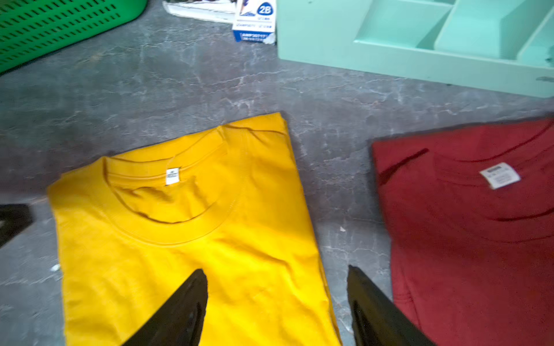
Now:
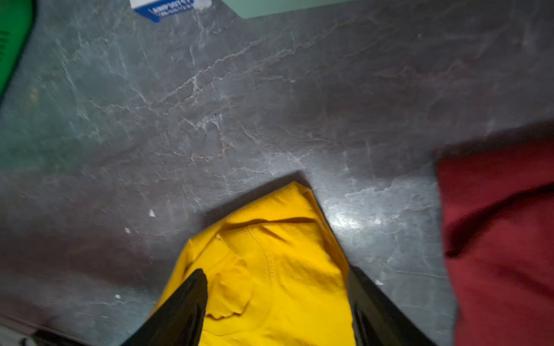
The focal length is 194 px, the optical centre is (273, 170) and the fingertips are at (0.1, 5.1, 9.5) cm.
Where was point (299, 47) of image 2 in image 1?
[307, 78]
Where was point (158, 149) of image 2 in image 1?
[195, 114]
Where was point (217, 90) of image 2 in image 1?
[255, 87]
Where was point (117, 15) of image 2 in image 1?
[202, 35]
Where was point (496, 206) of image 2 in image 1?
[399, 163]
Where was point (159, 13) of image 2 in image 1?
[243, 37]
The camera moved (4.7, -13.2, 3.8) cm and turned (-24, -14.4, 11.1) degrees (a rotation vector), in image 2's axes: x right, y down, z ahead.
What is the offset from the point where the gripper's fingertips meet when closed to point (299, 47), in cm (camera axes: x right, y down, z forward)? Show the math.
Same point in image 1: (307, 78)
Lens distortion: small
Without the rotation = (307, 78) rotated by (24, 14.4, -11.1) degrees = (348, -88)
Disparity in y = -88 - 47 = -135 px
Pixels from centre = -88 - 170 = -258 px
Depth = (focal length * move down - pixels from centre * move ahead) / disparity = (194 * (-13.2) - (-258) * 3.8) / (-135) = (-2560.8 - (-980.4)) / (-135) = -1580.4 / (-135) = 11.7 cm
Right of the camera ≈ 1.6 cm
Down from the camera ≈ -6.9 cm
Offset = (right, down, depth) - fingertips = (1.6, -6.9, 11.7) - (0.1, 5.1, 9.5) = (1.5, -12.0, 2.2) cm
If I closed now, would that point be between the fingertips? no
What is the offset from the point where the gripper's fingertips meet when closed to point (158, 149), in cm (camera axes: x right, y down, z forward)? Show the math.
Same point in image 1: (195, 114)
Lens distortion: small
Without the rotation = (195, 114) rotated by (24, 14.4, -11.1) degrees = (218, 33)
Disparity in y = 33 - 149 = -116 px
Pixels from centre = 33 - 170 = -137 px
Depth = (focal length * move down - pixels from centre * move ahead) / disparity = (194 * (-13.2) - (-137) * 3.8) / (-116) = (-2560.8 - (-520.6)) / (-116) = -2040.2 / (-116) = 17.6 cm
Right of the camera ≈ -10.4 cm
Down from the camera ≈ -1.7 cm
Offset = (right, down, depth) - fingertips = (-10.4, -1.7, 17.6) - (0.1, 5.1, 9.5) = (-10.5, -6.8, 8.1) cm
If I closed now, would that point be between the fingertips? no
